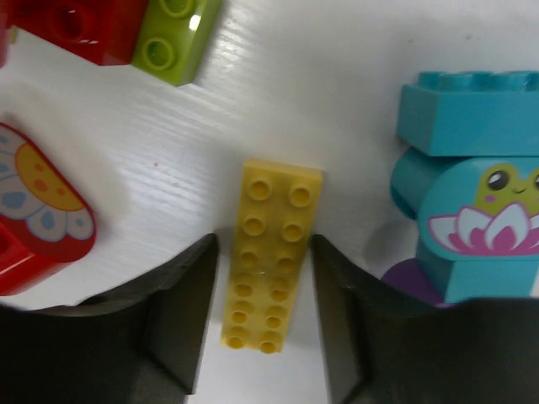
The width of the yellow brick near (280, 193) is 1.2 in.
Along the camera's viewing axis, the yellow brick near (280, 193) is 5.0 in out.
